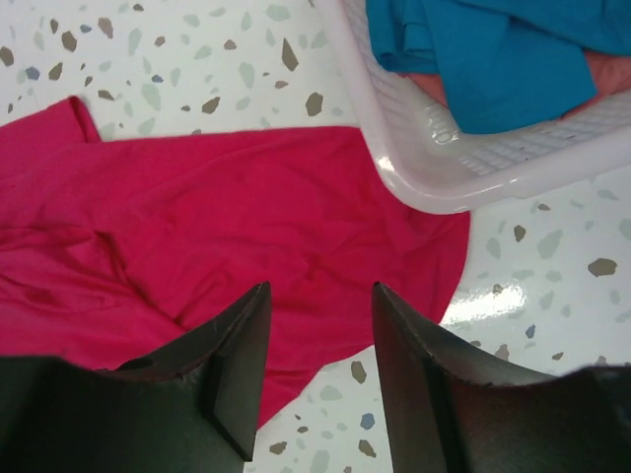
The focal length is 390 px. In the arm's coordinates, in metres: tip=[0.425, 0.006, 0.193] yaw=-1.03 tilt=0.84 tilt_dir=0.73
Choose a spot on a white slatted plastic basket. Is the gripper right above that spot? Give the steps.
White slatted plastic basket: at (424, 168)
Going straight down, the gripper lands at: (364, 253)
Error right in the picture ≈ 0.043 m
Error up in the picture ≈ 0.058 m
Picture right, in the arm's axes = (cos(yaw), sin(yaw)) = (cos(-1.03), sin(-1.03)) = (0.515, -0.857)
Picture up, in the arm's axes = (-sin(yaw), cos(yaw)) = (0.857, 0.515)
Move = error right · picture right + error up · picture up = 0.043 · (0.515, -0.857) + 0.058 · (0.857, 0.515) = (0.072, -0.007) m
Target = tip + move = (0.425, 0.006) + (0.072, -0.007) = (0.497, -0.001) m
Length of the move = √(0.072² + (-0.007)²) = 0.072 m
Lined up (within 0.02 m)? 0.072 ≥ 0.02, so no
